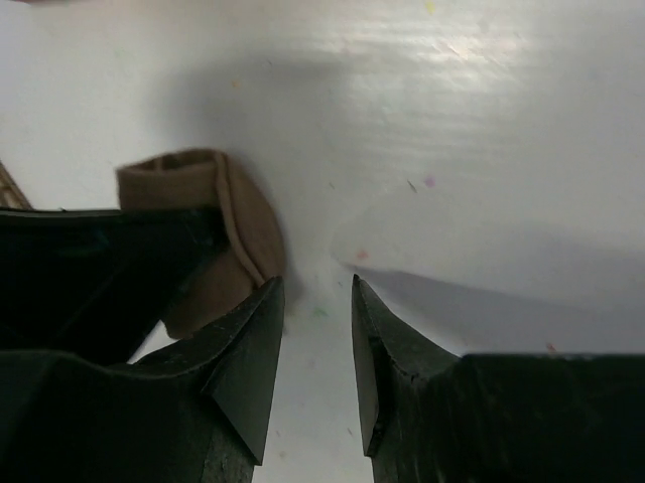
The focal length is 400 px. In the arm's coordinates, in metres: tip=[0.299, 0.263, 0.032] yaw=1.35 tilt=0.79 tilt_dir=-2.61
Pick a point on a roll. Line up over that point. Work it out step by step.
Roll: pixel (247, 217)
Spot straight below the gripper: (345, 271)
Gap right in the image ≈ -0.041 m
Gap up in the image ≈ 0.019 m
Image right, in the arm's axes = (cos(yaw), sin(yaw)) = (cos(1.35), sin(1.35)) = (0.219, 0.976)
Image up, in the arm's axes = (-sin(yaw), cos(yaw)) = (-0.976, 0.219)
Move = gap right · image right + gap up · image up = -0.041 · (0.219, 0.976) + 0.019 · (-0.976, 0.219) = (-0.028, -0.036) m
Target = tip + move = (0.299, 0.263) + (-0.028, -0.036) = (0.271, 0.227) m
Distance to move = √((-0.028)² + (-0.036)²) = 0.046 m
Lined up already (within 0.02 m)? 0.046 ≥ 0.02, so no
